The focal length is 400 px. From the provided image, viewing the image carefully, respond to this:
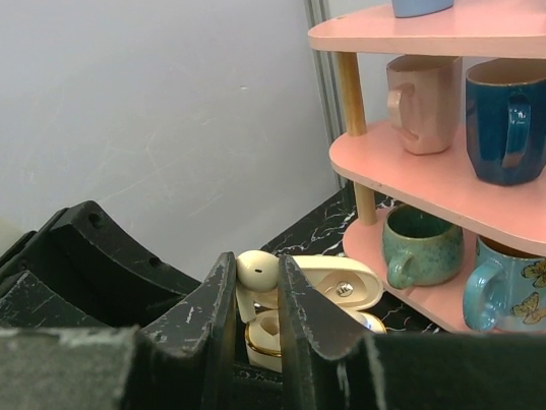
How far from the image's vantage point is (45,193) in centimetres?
53.3

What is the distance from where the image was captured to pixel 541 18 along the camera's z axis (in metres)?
0.30

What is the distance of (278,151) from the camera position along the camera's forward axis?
778 mm

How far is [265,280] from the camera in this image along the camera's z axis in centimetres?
14.0

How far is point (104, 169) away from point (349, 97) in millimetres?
370

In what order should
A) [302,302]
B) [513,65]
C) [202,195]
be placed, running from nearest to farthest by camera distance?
1. [302,302]
2. [513,65]
3. [202,195]

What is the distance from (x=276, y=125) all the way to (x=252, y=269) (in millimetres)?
642

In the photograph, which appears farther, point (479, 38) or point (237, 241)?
point (237, 241)

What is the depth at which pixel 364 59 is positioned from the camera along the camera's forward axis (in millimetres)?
739

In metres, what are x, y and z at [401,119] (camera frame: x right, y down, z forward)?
(0.143, -0.095, 0.449)

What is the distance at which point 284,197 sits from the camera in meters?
0.82

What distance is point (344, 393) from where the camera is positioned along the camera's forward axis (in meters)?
0.04

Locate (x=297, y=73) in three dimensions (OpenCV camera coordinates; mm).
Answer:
(46, -248, 758)

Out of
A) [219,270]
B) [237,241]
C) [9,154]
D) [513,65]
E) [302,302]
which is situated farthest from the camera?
[237,241]

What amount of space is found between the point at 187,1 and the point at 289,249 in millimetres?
438

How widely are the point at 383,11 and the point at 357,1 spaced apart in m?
0.22

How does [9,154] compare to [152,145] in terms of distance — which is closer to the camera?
[9,154]

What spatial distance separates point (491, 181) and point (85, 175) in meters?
0.52

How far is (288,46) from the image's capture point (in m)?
0.73

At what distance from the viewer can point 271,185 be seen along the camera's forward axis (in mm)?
791

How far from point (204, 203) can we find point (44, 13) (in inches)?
14.12

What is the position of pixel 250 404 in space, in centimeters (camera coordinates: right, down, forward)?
(-0.8, 7.5, 14.7)

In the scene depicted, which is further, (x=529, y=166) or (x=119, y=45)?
(x=119, y=45)
